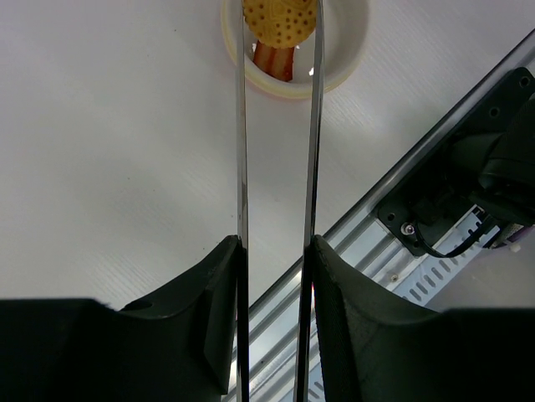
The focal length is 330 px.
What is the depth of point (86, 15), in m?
0.270
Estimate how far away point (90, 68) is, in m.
0.277
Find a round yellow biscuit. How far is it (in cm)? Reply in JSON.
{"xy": [281, 24], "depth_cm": 19.5}
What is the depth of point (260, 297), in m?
0.329
